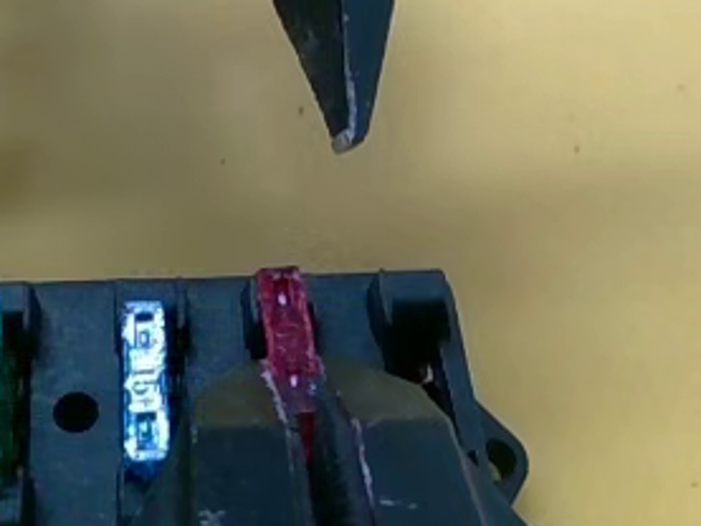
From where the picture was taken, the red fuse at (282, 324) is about 12 centimeters away.
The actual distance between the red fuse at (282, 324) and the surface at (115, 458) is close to 3 centimeters.
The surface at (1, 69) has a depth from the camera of 18 centimeters.
